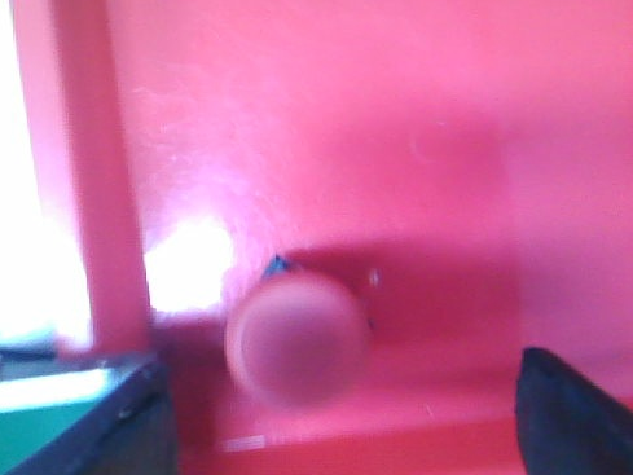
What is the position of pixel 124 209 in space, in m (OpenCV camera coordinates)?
(-0.069, -0.010, 0.232)

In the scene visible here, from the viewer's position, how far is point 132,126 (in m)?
0.234

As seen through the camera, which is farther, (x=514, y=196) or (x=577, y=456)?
(x=514, y=196)

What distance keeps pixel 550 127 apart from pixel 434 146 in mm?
45

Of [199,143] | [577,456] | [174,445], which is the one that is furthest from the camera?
[199,143]

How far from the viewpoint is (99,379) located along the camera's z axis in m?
0.173

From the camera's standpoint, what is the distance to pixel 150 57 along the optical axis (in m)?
0.233

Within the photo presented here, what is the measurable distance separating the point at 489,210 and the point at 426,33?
71 millimetres

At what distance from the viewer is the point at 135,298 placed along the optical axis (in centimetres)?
23.1

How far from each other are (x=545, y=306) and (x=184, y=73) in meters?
0.161

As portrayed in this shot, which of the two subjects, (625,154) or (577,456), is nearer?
(577,456)

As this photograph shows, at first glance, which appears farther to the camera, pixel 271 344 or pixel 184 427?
pixel 184 427

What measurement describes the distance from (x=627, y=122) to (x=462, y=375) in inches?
4.55

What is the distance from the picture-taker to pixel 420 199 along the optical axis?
240 millimetres

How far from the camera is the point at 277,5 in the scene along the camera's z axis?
0.767 ft

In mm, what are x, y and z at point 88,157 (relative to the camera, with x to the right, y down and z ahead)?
(-75, -27, 215)

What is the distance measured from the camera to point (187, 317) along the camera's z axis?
0.781 ft

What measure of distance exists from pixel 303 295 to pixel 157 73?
0.382ft

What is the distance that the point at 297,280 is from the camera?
16.5 cm

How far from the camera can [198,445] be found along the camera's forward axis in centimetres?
24.1

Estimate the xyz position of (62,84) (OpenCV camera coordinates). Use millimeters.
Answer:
(-81, -49, 207)

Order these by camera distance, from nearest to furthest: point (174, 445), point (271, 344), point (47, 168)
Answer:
point (174, 445) → point (271, 344) → point (47, 168)

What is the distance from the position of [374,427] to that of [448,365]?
0.037m
